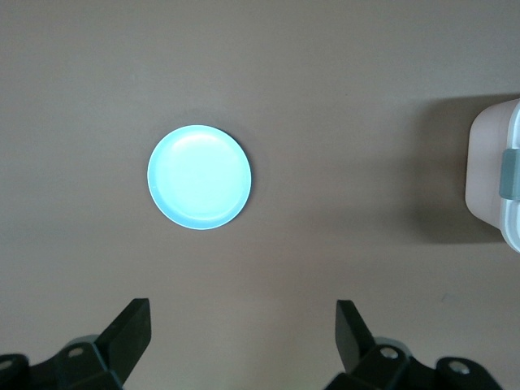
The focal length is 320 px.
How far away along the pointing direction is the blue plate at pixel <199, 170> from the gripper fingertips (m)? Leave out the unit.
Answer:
0.406
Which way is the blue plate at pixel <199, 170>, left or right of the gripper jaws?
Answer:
left
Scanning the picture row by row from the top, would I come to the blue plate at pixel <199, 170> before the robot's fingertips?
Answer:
yes
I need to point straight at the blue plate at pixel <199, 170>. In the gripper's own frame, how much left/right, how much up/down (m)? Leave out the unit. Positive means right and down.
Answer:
-0.103, -0.077
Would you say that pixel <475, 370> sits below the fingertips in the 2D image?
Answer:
yes
